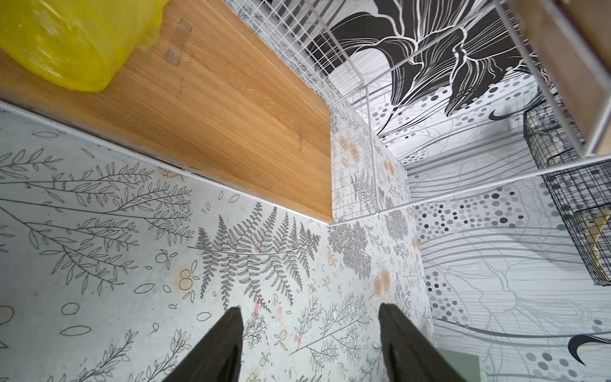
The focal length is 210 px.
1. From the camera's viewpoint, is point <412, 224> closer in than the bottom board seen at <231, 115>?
No
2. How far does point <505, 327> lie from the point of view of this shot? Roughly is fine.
0.53 meters
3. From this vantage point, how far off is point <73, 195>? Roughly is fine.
0.12 meters
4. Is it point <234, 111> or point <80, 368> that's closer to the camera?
Point <80, 368>
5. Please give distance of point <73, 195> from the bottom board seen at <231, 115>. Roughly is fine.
0.12 meters
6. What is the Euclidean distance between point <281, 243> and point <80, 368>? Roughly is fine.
0.15 meters
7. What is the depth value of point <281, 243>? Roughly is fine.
0.23 meters
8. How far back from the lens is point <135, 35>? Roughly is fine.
0.13 meters
